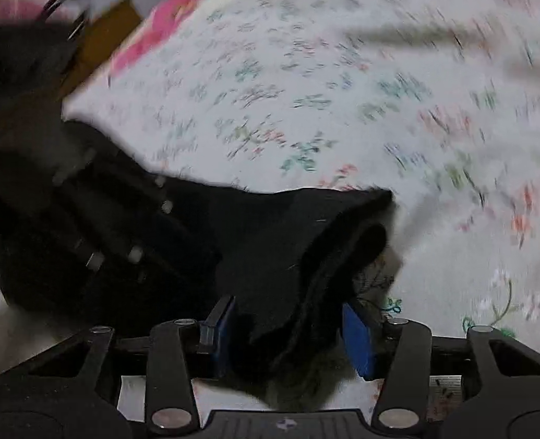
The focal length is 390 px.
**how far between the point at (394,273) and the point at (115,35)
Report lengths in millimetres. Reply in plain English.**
In the real scene, the point at (394,273) and the point at (115,35) are separated by 1602 millimeters, point to point.

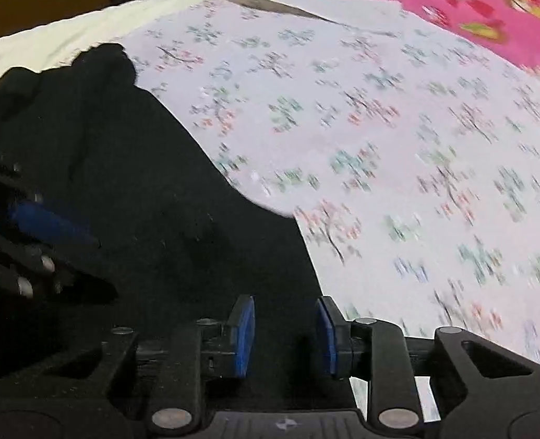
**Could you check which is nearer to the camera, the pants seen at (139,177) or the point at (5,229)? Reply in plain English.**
Between the pants seen at (139,177) and the point at (5,229), the one more in the foreground is the point at (5,229).

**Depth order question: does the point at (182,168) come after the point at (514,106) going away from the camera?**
no

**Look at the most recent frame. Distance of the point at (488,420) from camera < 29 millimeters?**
no

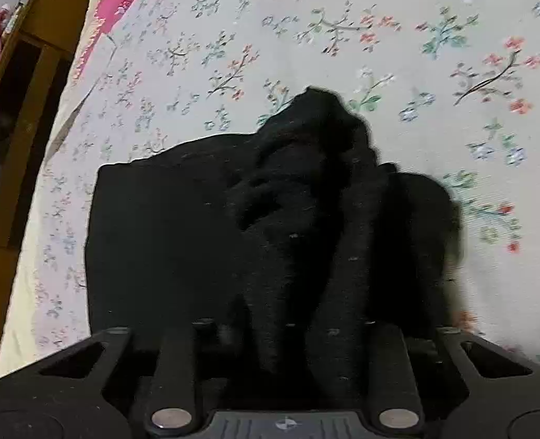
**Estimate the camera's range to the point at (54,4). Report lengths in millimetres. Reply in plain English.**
The point at (54,4) appears at a camera distance of 980 millimeters.

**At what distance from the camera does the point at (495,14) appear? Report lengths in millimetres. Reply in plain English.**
From the lens, the point at (495,14) is about 182 millimeters away.

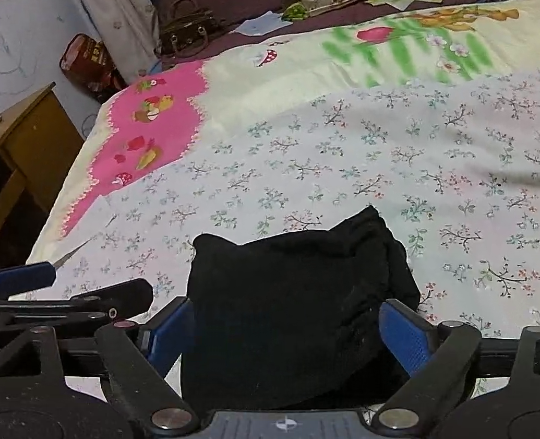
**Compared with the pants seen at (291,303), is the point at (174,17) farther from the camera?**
yes

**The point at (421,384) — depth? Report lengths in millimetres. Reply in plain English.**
The point at (421,384) is at a depth of 65 millimeters.

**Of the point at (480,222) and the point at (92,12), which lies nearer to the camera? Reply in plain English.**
Out of the point at (480,222) and the point at (92,12), closest to the camera is the point at (480,222).

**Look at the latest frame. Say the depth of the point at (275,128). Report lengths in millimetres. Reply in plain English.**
The camera sees the point at (275,128) at a depth of 713 millimeters.

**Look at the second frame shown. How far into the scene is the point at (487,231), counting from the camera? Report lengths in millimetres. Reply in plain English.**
The distance between the lens and the point at (487,231) is 260 millimeters.

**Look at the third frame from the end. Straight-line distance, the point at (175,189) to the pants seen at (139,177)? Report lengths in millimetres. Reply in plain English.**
The distance separating the point at (175,189) and the pants seen at (139,177) is roughly 34 millimeters.

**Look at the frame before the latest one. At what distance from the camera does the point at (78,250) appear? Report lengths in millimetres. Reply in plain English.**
The point at (78,250) is at a depth of 467 millimeters.

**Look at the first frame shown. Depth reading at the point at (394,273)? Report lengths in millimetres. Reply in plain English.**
The point at (394,273) sits 181 millimeters from the camera.

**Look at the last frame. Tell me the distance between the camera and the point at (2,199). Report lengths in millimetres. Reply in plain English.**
The scene depth at the point at (2,199) is 1002 millimeters.

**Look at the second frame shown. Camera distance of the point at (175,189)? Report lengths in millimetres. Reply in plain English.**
The point at (175,189) lies at roughly 252 millimeters from the camera.

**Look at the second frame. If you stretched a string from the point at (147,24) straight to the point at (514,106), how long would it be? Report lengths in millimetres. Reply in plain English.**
As the crow flies, the point at (147,24) to the point at (514,106) is 433 millimeters.

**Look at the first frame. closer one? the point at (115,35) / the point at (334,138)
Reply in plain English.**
Depth-wise, of the point at (115,35) and the point at (334,138), the nearer is the point at (334,138).

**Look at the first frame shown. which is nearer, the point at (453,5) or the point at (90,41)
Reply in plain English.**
Weighing the point at (453,5) against the point at (90,41) for camera distance, the nearer is the point at (453,5).

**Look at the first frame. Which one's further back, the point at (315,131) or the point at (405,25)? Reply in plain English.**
Of the point at (315,131) and the point at (405,25), the one sitting further away is the point at (405,25).

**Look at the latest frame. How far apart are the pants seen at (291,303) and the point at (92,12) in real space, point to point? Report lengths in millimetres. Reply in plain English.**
The estimated distance from the point at (92,12) to the pants seen at (291,303) is 2177 millimeters.

